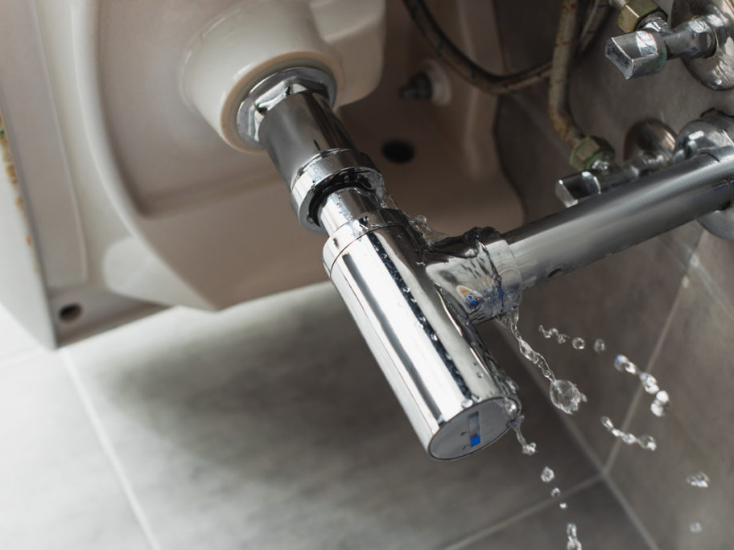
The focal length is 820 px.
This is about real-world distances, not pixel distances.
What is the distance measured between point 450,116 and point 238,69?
0.30 meters

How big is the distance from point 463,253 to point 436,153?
13.8 inches

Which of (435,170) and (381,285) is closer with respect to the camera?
(381,285)

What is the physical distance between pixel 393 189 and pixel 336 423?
0.83 feet

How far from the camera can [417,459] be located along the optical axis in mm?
812

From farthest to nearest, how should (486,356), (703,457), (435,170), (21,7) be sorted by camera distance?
(435,170) → (703,457) → (21,7) → (486,356)

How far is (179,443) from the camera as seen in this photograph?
821 mm

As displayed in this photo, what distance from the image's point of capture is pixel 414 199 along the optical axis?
728 millimetres

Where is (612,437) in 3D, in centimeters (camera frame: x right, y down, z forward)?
(23, 15, 76)

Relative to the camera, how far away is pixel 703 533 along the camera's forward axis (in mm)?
665

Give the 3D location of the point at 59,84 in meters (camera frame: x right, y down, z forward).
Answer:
(-0.19, -0.12, 0.52)

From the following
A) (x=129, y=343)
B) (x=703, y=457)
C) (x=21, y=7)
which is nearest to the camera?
(x=21, y=7)

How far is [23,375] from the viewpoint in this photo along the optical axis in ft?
2.90

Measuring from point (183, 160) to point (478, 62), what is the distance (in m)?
0.25

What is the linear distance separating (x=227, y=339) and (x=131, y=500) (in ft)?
0.65

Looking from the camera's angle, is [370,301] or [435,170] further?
[435,170]

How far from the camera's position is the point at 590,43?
0.57m

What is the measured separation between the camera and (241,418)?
0.84 metres

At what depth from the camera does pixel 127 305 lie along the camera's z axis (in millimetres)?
728

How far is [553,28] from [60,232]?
40 cm

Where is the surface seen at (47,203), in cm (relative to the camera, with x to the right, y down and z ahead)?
(-23, -5, 59)

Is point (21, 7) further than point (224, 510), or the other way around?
point (224, 510)

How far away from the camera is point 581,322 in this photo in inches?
29.1
